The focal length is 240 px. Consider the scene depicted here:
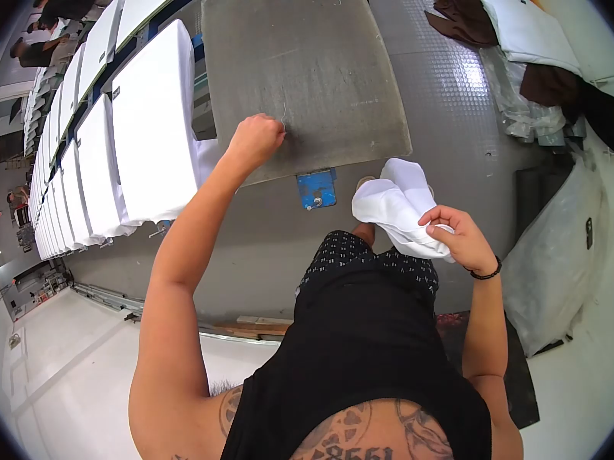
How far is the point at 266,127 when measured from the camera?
1.153ft

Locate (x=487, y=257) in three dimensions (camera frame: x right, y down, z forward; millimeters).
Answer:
(270, 42, 276)

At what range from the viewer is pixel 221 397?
0.535ft

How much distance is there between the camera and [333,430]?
0.438ft

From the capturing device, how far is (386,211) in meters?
0.544

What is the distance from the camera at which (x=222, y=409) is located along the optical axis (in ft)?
0.480

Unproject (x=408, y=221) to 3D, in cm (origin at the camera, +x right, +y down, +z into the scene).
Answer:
(20.4, -1.7, 44.5)

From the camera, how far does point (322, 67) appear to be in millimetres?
380

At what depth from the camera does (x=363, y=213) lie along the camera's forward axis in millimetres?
649

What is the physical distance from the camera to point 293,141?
0.445m

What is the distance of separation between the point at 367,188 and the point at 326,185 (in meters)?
0.230

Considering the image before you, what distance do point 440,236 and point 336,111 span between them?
11.38 inches

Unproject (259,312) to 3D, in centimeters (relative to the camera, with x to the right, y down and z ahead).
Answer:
(-36.0, 62.9, 169.2)

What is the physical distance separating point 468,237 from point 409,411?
253 millimetres

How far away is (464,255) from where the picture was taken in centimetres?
28.7
